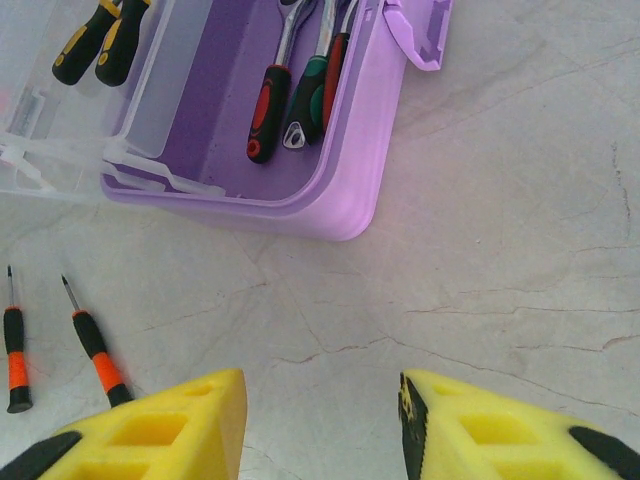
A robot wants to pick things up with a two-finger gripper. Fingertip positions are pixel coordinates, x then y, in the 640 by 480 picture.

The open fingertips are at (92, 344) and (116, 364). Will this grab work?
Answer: No

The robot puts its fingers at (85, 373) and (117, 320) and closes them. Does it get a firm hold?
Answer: Yes

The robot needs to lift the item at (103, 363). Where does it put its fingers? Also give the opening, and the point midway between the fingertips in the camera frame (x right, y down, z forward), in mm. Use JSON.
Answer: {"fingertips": [[91, 371], [116, 337]], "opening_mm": 33, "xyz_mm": [-154, 83, 285]}

